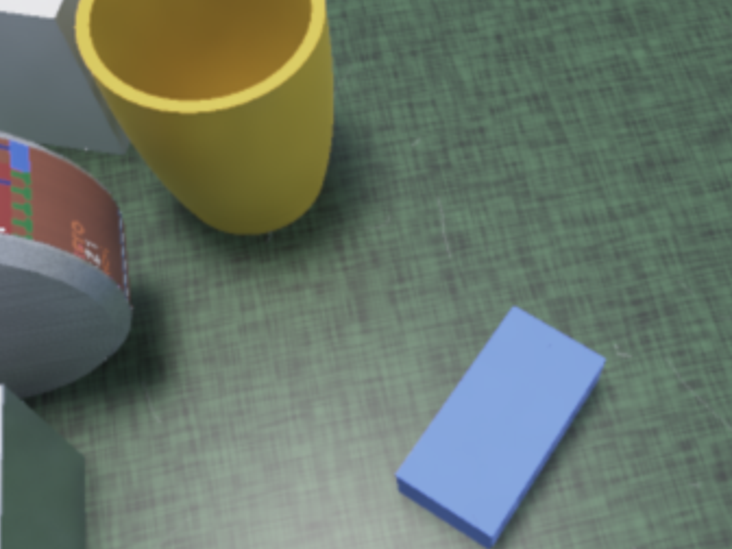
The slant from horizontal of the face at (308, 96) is 88°.
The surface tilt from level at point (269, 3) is 87°.
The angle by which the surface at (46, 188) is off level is 54°.
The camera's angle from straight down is 29°.
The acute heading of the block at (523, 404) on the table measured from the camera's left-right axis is 54°.
